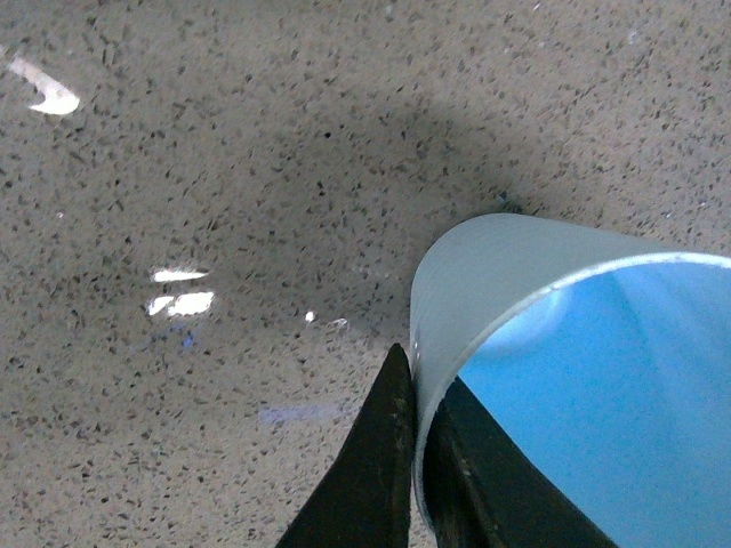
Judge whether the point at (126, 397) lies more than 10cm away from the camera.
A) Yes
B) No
A)
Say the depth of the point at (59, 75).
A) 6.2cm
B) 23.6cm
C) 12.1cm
C)
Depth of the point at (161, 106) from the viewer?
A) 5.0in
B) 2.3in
A)
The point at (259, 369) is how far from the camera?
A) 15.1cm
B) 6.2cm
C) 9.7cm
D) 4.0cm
A)
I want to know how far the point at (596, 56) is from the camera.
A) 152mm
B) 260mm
A)
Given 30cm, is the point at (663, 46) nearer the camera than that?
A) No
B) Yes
B)
